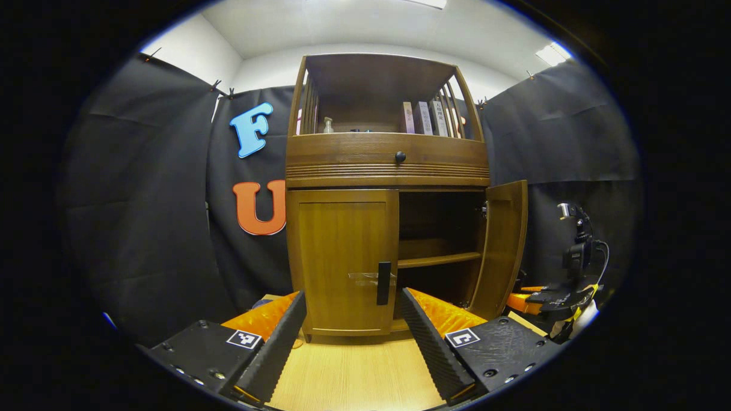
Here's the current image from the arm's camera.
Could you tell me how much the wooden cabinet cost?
Sorry, the photo can't tell me that.
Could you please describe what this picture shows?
A fisheye view past two gripper fingers shows a wooden cabinet with one lower door open and some books on its upper shelf, with dark curtains around it and the letters F and U hanging to the left.
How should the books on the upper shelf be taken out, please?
Please grip one book gently by its sides and pull it straight out so the others don't topple.
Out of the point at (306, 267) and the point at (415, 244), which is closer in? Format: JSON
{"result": "point at (306, 267)"}
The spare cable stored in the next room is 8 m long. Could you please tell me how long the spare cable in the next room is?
The spare cable is 8 m long.
